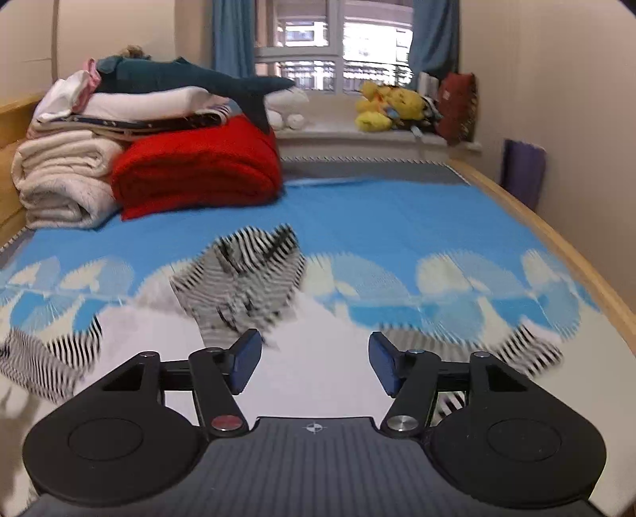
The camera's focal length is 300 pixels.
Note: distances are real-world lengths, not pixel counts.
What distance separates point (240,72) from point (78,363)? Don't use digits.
One hundred eighty-three centimetres
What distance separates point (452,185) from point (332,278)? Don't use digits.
Seventy-nine centimetres
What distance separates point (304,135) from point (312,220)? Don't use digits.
Sixty-six centimetres
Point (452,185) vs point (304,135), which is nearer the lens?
Point (452,185)
